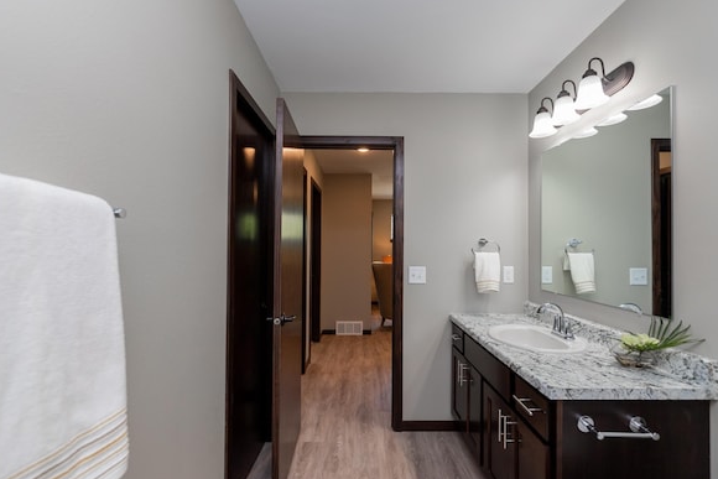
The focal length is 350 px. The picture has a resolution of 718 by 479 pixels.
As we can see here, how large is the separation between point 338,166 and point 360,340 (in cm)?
250

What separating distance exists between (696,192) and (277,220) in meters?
1.72

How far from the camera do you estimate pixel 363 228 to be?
17.9 ft

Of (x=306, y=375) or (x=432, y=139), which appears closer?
(x=432, y=139)

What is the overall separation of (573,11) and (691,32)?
1.88 feet

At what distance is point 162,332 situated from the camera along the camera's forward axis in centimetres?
108

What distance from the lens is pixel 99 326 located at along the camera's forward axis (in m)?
0.64

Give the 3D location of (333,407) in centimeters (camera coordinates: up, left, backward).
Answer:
(-137, 21, -289)

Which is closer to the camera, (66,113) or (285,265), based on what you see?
(66,113)

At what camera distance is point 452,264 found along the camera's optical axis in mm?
2608

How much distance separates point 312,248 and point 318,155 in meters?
1.22

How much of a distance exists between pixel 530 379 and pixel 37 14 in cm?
170

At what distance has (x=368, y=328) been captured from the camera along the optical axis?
538 cm

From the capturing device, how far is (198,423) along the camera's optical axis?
4.41 feet

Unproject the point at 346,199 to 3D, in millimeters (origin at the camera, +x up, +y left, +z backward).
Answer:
(616, 199, -5516)

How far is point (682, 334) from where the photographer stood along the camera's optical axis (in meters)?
1.35

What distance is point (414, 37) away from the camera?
77.8 inches

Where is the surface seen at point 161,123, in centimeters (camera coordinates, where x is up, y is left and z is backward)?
(35, 60, -108)

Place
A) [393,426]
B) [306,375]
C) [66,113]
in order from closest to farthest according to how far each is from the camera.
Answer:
1. [66,113]
2. [393,426]
3. [306,375]

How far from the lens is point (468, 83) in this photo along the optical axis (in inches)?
98.0

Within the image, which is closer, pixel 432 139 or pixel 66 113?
pixel 66 113

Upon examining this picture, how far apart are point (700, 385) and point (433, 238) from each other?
162cm

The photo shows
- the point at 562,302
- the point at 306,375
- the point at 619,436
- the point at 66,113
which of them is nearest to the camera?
the point at 66,113
